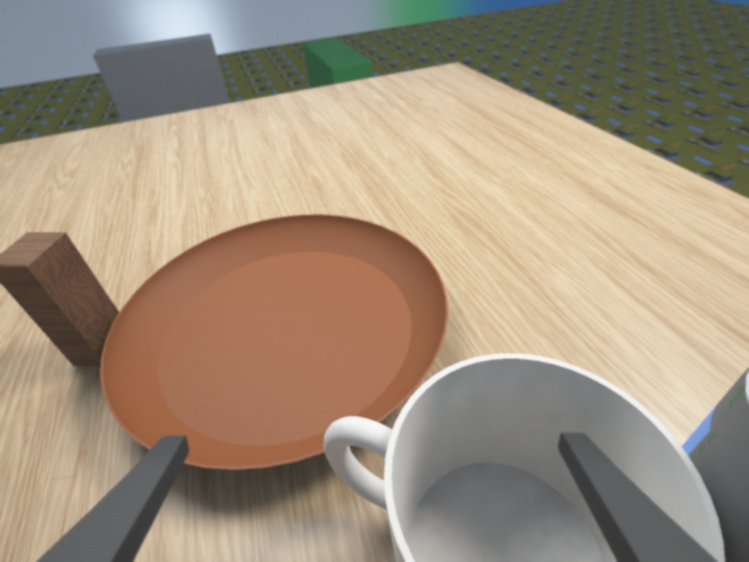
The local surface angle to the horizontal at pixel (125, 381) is 45°.
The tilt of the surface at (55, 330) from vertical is 0°.
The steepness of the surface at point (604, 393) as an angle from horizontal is 90°.
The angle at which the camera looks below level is 41°.
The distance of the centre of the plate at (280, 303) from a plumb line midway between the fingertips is 0.151 m.
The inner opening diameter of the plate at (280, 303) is 0.205 m.
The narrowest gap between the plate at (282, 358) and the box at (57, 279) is 0.009 m.
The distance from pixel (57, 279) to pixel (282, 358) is 0.131 m.
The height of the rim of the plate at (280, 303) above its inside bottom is 0.022 m.
